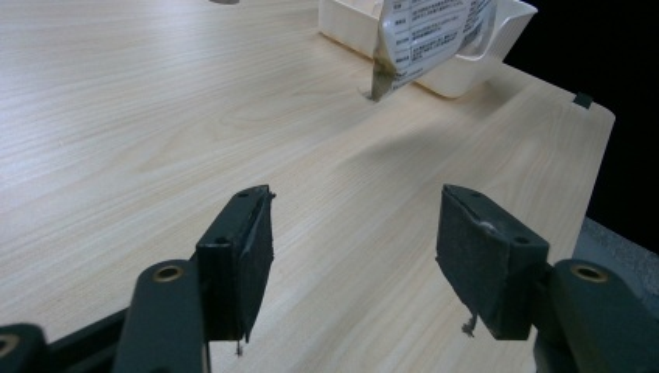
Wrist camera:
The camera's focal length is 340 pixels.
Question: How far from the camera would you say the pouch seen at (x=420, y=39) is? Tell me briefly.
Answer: Close to 222 mm.

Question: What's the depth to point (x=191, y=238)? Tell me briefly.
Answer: It's about 188 mm away.

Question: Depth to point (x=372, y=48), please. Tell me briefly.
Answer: I'd estimate 398 mm.

